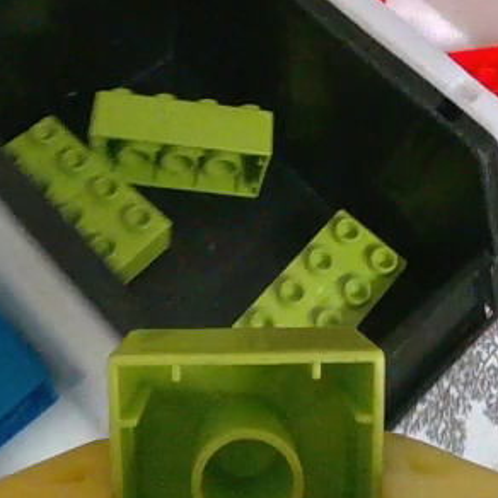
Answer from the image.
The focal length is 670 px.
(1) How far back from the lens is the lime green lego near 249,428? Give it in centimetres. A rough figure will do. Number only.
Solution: 8
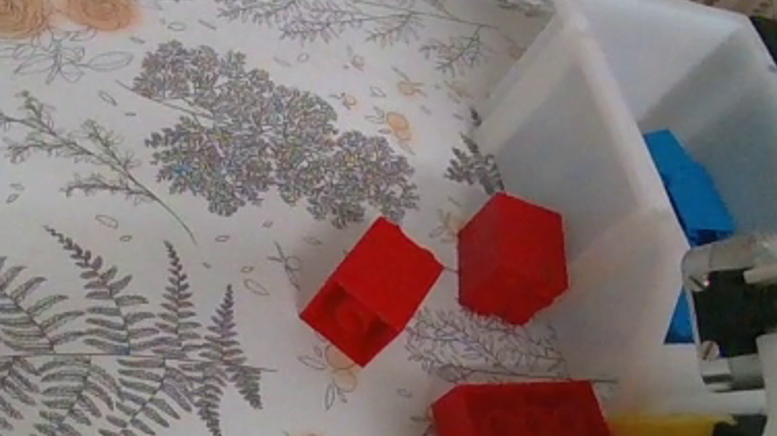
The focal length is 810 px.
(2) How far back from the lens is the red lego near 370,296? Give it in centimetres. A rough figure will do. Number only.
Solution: 28
